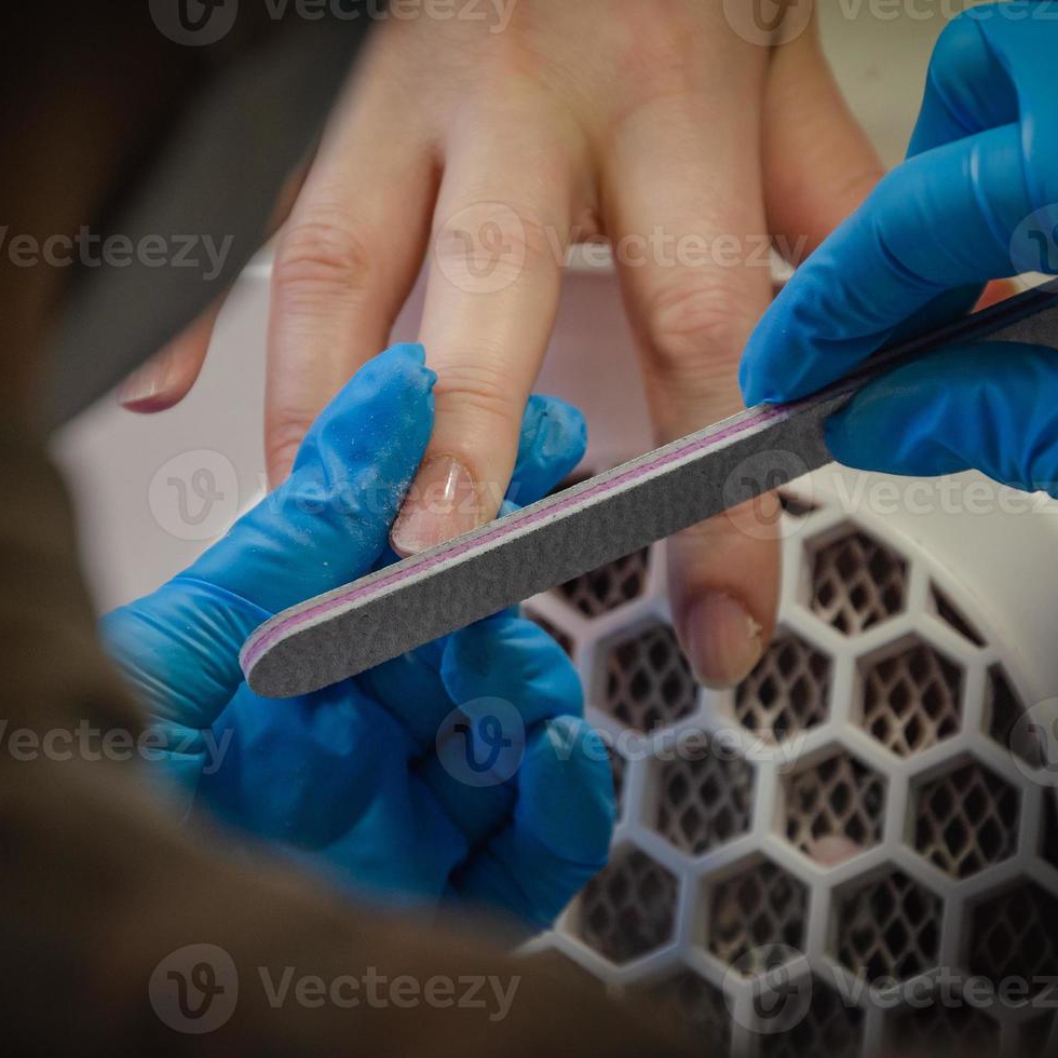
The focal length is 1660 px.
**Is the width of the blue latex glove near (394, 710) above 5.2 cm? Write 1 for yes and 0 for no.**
1

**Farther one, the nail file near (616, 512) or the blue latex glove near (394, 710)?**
the blue latex glove

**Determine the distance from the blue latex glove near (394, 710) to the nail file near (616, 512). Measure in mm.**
83 mm

